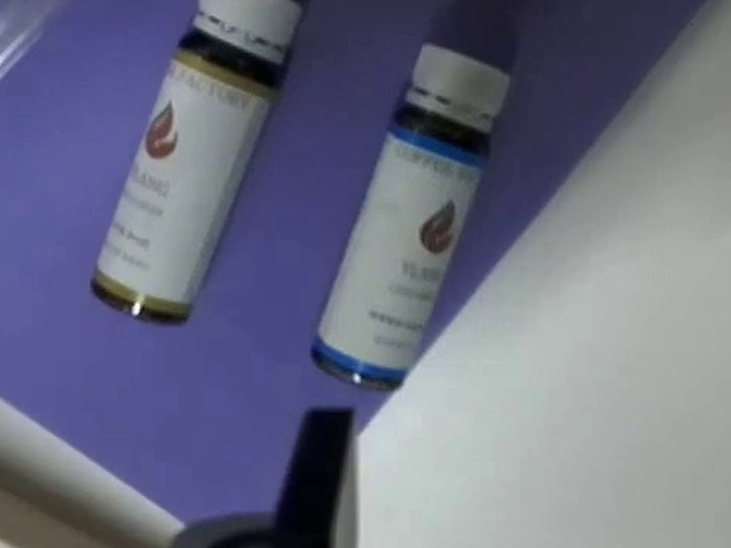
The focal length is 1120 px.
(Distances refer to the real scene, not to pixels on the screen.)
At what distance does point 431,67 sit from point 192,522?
130mm

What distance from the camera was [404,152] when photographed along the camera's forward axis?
24.8cm

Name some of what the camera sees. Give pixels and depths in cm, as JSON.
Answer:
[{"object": "blue-banded bottle", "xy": [401, 251], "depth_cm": 25.0}, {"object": "gold-banded bottle", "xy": [180, 178], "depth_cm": 24.9}]

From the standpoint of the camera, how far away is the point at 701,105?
27.0 centimetres

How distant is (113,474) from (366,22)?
130 mm

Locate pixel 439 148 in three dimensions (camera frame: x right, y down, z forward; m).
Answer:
(0.017, -0.027, 0.246)

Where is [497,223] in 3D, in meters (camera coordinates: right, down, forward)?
(0.033, -0.012, 0.274)

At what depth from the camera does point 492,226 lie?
0.28m

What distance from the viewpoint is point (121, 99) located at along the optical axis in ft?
0.89

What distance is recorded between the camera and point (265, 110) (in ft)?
0.84

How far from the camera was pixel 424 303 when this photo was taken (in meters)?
0.26

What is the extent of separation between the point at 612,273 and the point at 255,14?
107 millimetres

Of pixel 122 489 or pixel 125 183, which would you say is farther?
pixel 122 489

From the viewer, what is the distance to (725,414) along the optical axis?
284 mm

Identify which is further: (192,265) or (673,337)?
(673,337)

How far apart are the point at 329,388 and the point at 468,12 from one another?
0.323ft

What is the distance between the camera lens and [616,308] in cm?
27.9

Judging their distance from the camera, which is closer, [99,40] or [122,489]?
[99,40]
